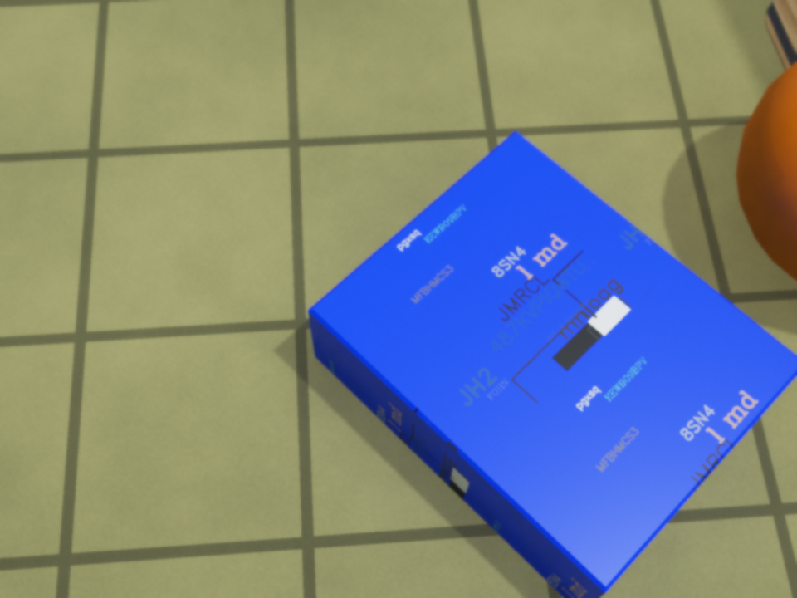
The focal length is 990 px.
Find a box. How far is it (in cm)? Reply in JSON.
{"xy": [550, 364], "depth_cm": 21.3}
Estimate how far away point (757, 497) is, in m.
0.23
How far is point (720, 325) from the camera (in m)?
0.22
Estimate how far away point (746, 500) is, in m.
0.23
